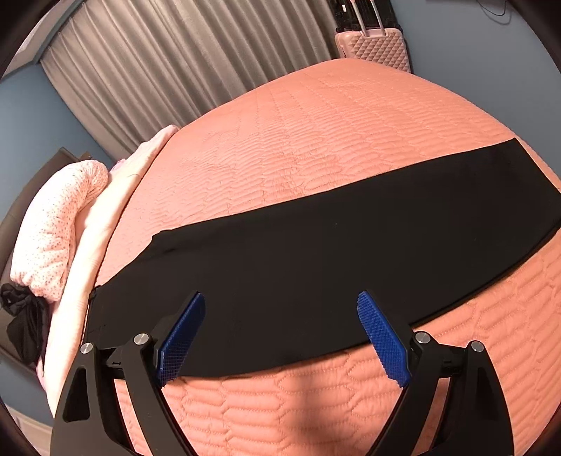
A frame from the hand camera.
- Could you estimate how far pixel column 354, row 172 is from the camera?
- Somewhere near 29.3 cm.
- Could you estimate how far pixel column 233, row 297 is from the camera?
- Somewhere near 24.3 cm.
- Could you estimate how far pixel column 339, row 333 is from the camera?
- Somewhere near 17.6 cm.
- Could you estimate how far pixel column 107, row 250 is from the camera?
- Somewhere near 51.6 cm.
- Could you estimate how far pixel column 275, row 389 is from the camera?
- Somewhere near 17.0 cm.
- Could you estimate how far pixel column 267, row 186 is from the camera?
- Somewhere near 35.2 cm.
